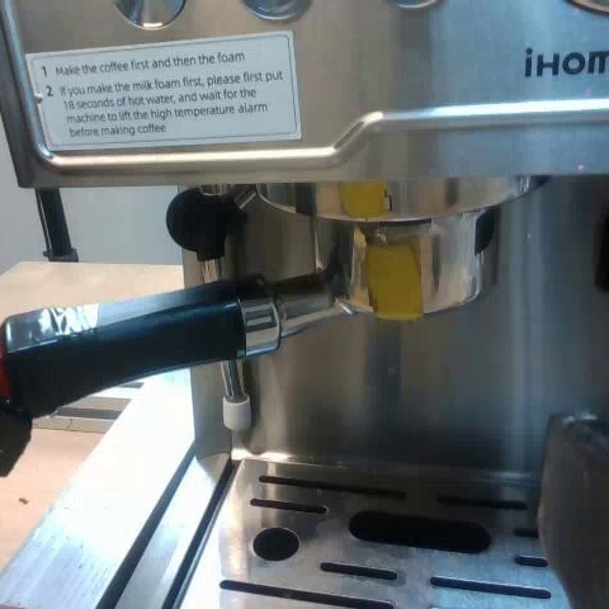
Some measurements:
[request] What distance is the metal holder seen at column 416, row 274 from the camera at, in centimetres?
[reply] Roughly 23.8 centimetres.
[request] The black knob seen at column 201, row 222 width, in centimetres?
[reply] Best guess: 2.7 centimetres.
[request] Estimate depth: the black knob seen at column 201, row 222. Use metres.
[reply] Around 0.318 metres.
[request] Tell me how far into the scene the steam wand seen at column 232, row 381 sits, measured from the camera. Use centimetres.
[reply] It's 35.2 centimetres away.
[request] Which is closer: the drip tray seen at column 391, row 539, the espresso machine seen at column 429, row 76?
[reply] The espresso machine.
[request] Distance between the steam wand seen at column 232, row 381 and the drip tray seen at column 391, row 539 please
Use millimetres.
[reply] That's roughly 96 millimetres.
